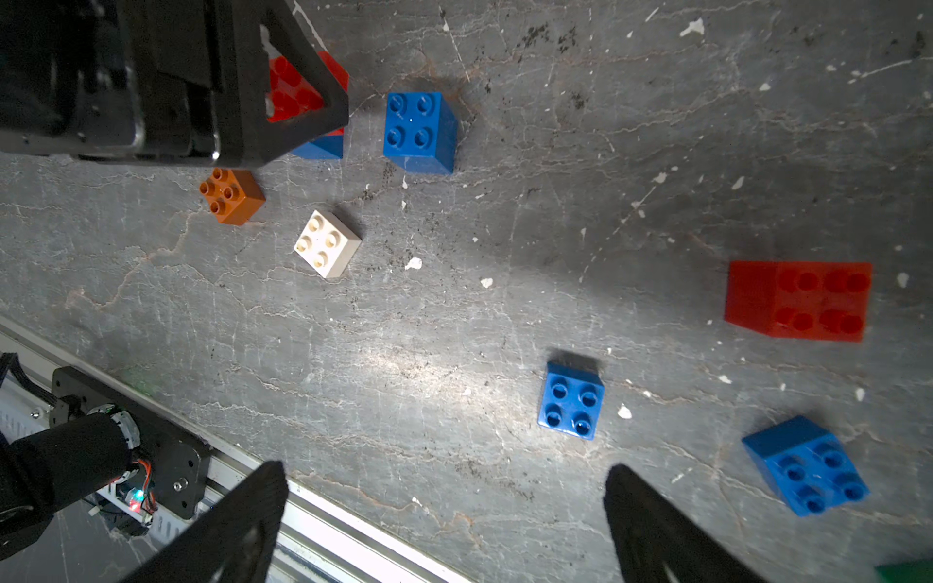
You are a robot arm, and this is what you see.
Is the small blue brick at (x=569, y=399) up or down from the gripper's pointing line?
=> Down
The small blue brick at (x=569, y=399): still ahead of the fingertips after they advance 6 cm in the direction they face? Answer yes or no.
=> Yes
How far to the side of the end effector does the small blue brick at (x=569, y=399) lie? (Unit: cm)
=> 6.8 cm to the right
